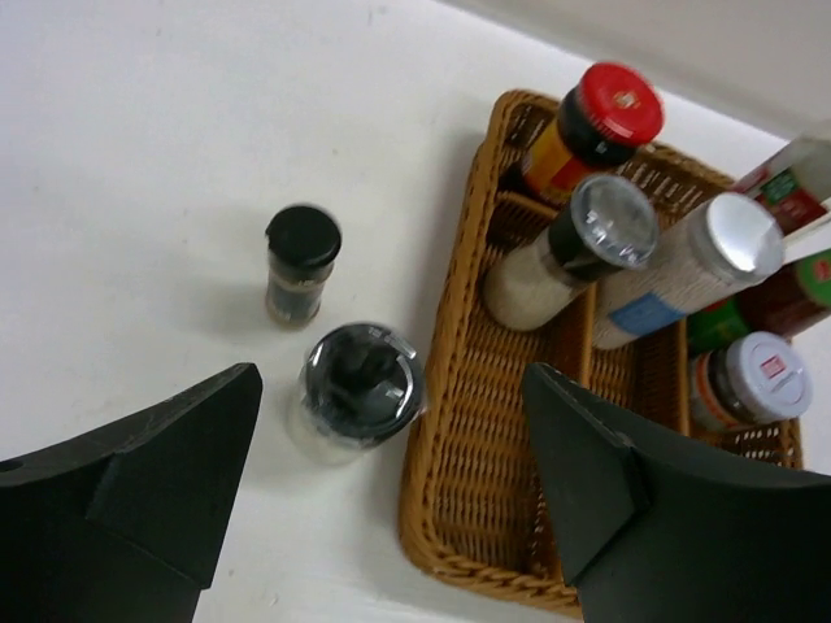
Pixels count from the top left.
(1) Estimate how far from the lens the round black cap at pixel [304, 236] is. I need it in inches. Digits only.
Solution: 10.8
(2) Tell me if the round black cap at pixel [304, 236] is wider than 3.1 in. (Y/N)
Solution: N
(3) Range to the white-lidded jar at pixel [755, 382], in inches? Digits only.
Solution: 13.0
